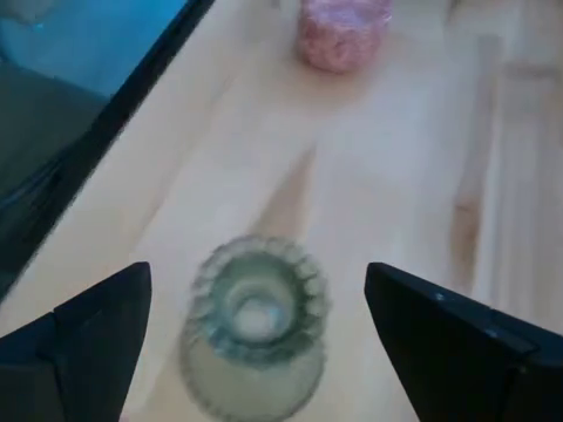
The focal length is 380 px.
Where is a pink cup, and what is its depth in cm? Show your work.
Pixel: (341, 24)
Edges: (298, 36), (384, 36)
Span in the image = 384 - 298 = 86 px
Real span ≈ 5.7 cm
Distance from the camera = focal length · real span / span in the image = 380 · 5.7 / 86 = 25.2 cm
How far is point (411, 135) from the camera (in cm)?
24.3
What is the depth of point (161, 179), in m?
0.231
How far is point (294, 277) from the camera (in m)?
0.113
